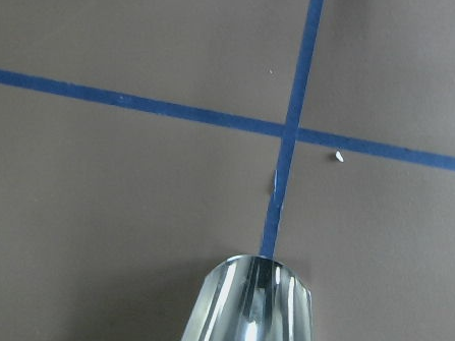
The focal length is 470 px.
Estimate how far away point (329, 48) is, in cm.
35.1
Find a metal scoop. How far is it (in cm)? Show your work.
Pixel: (253, 305)
Opposite edges: (195, 302), (310, 302)
Apparent size = 310 - 195 = 115 px
Physical size ≈ 7.7 cm
Distance = focal length × physical size / apparent size = 470 × 7.7 / 115 = 31.5 cm
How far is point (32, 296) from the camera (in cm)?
31.3
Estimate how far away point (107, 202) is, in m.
0.325
